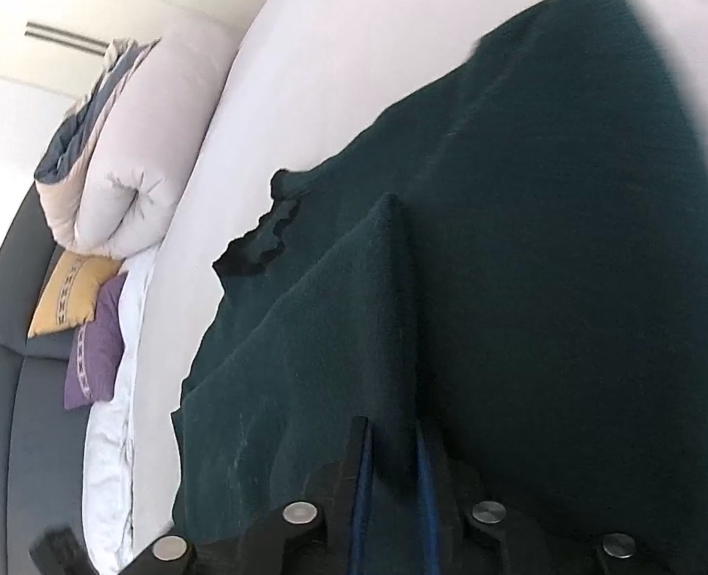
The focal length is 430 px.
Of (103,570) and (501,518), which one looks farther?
(103,570)

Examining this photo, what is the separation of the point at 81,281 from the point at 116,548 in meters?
0.988

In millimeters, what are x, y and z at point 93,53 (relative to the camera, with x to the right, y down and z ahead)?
(-1754, -1588, 2133)

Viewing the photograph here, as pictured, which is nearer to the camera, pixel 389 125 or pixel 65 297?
pixel 389 125

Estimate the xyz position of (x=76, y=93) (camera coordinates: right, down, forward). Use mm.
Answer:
(-2031, -1445, 2381)

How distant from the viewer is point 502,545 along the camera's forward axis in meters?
0.061

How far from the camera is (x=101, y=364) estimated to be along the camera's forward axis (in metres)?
1.289

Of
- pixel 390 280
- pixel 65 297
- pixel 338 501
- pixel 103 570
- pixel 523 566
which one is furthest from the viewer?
pixel 65 297

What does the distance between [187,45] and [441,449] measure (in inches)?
58.73

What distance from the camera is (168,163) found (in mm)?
1070

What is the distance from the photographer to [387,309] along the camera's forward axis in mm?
129

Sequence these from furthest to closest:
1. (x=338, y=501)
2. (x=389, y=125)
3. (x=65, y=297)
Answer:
(x=65, y=297), (x=389, y=125), (x=338, y=501)

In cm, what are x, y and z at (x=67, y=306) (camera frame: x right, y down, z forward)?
(-112.5, 4.7, 139.8)

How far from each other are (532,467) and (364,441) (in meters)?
0.045

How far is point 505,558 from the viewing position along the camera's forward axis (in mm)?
58

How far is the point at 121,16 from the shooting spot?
6.374ft

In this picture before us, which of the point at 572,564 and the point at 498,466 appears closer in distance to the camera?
the point at 572,564

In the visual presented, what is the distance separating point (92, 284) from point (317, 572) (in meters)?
1.683

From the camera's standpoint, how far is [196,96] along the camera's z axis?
112.1 cm

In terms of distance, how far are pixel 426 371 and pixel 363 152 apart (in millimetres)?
127

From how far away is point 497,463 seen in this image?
0.102m

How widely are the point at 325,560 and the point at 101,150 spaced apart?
4.196ft

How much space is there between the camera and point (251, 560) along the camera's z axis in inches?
2.34
